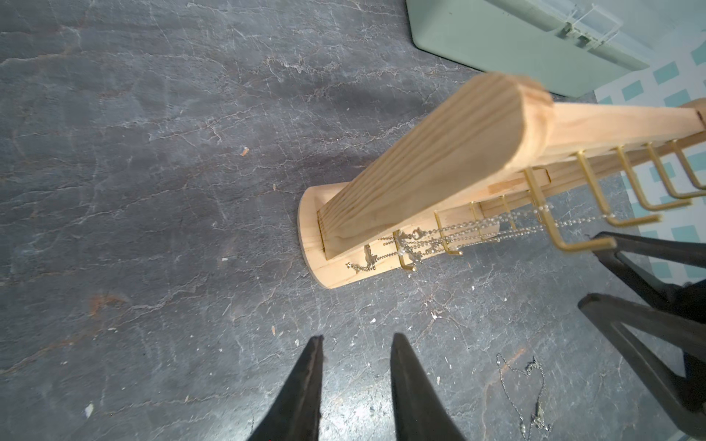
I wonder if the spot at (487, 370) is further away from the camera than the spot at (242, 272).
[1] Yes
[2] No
[1]
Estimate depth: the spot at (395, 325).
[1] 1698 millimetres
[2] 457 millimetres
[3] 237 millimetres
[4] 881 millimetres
[3]
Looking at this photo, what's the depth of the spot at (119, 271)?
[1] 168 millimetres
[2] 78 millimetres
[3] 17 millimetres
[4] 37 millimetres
[1]
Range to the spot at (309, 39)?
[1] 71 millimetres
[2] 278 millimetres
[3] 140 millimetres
[2]
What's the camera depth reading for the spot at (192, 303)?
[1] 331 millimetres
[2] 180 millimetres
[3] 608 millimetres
[2]
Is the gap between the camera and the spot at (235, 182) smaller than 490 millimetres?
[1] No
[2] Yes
[2]
